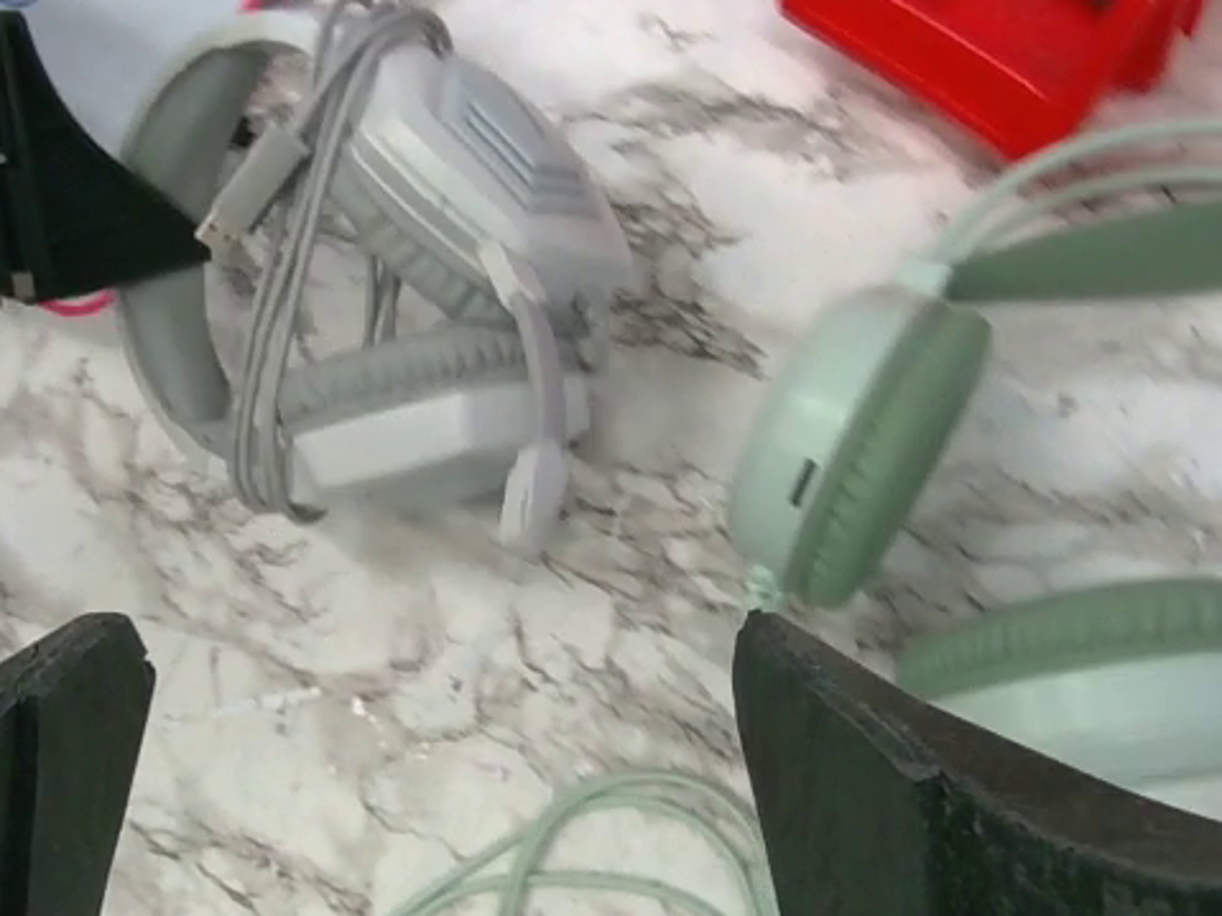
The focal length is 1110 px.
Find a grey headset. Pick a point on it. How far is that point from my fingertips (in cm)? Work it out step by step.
Where the fingertips would meet: pixel (434, 637), depth ≈ 14.9 cm
Grey headset: pixel (424, 419), depth ≈ 35.8 cm
Ahead = object depth − fingertip depth = 35.8 − 14.9 = 20.9 cm
Right of the fingertips ≈ -1.0 cm
Down from the fingertips ≈ -4.4 cm
Total distance = √(ahead² + right² + down²) = √(20.9² + (-1.0)² + (-4.4)²) = 21.4 cm
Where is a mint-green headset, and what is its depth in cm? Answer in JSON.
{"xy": [1146, 679], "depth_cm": 26.7}
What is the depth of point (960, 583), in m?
0.378
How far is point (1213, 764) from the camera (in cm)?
27.1
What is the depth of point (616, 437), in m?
0.439
